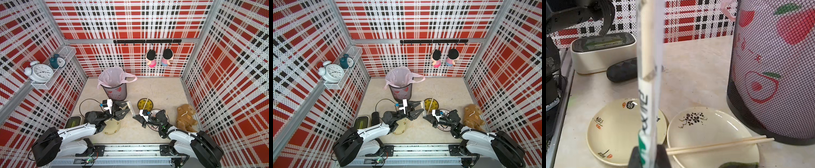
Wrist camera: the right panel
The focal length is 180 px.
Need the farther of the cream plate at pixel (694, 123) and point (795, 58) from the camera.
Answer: cream plate at pixel (694, 123)
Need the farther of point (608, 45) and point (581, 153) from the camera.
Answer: point (608, 45)
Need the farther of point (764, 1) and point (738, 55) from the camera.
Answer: point (738, 55)
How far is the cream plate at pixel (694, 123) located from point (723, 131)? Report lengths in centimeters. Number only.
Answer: 5.6
